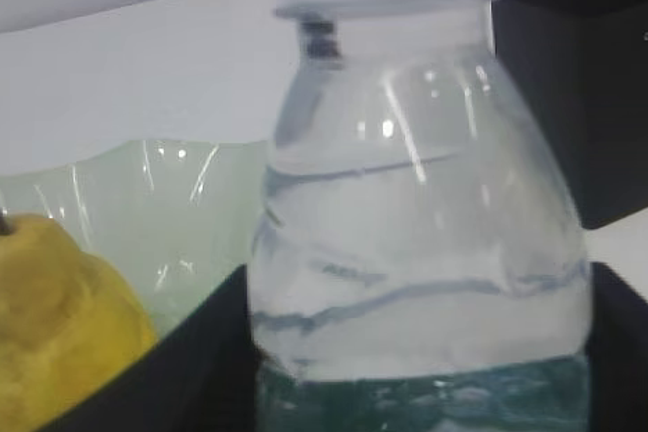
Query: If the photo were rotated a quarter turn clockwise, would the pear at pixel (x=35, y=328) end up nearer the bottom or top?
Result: top
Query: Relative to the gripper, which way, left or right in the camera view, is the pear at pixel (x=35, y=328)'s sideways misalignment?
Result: left
